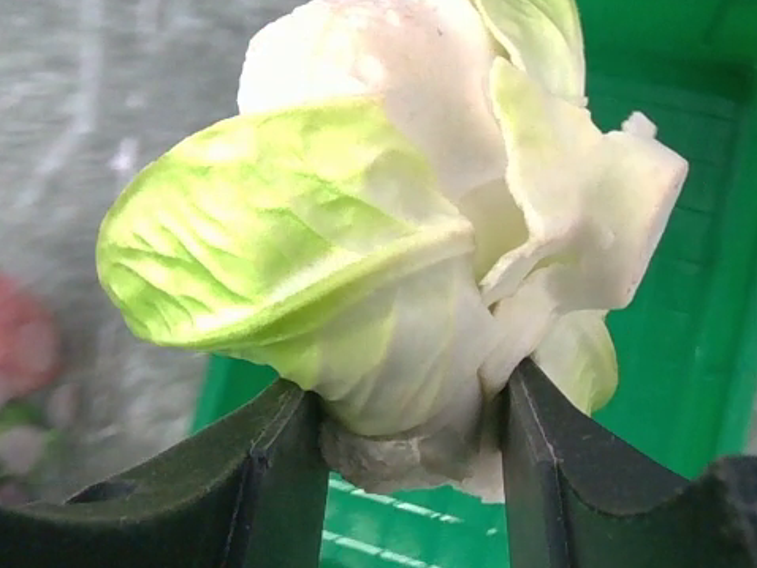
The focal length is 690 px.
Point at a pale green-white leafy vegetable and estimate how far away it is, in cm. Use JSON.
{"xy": [384, 239], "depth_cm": 10.6}
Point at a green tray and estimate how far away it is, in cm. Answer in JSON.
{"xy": [710, 37], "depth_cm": 34.4}
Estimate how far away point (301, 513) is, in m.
0.10
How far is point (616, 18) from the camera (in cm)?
35.5
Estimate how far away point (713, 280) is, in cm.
36.1
